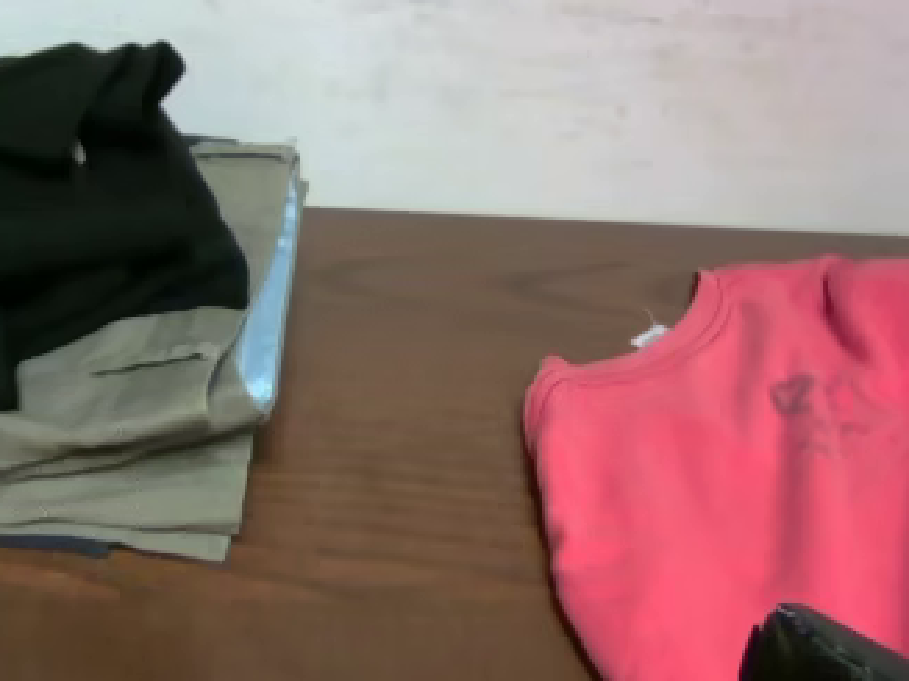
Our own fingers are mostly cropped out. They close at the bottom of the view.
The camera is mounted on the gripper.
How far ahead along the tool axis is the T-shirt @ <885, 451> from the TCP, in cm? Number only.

27.6

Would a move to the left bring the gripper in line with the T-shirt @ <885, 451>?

no

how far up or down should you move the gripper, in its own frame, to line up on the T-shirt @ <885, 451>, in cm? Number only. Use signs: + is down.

15.5

